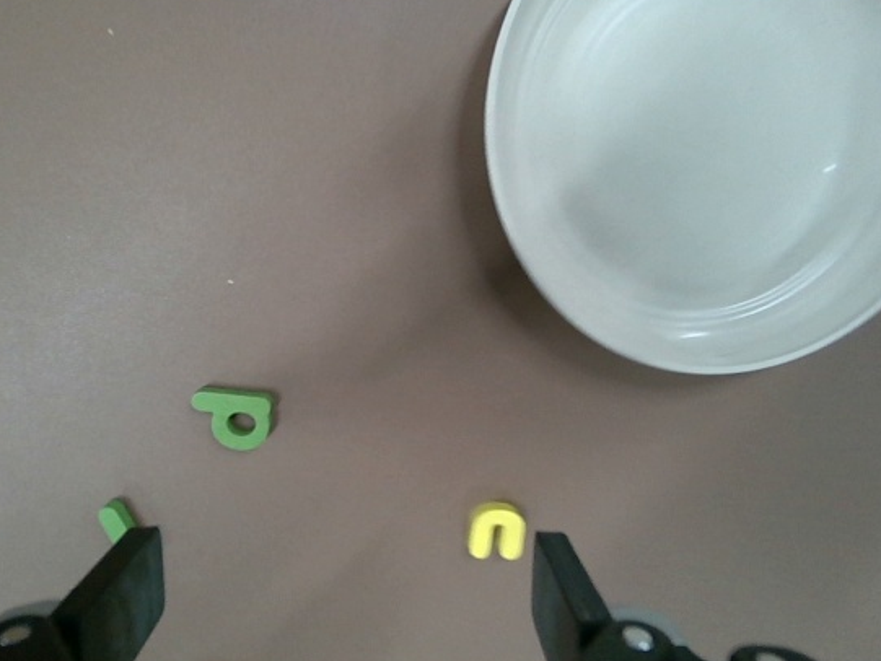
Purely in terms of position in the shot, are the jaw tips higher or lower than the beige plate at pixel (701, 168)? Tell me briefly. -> The jaw tips are lower in the shot.
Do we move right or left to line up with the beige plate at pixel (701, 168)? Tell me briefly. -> Relative to the gripper, the beige plate at pixel (701, 168) is on the right.
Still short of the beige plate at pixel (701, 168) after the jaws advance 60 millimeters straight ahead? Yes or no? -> Yes.
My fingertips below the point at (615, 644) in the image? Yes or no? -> No.
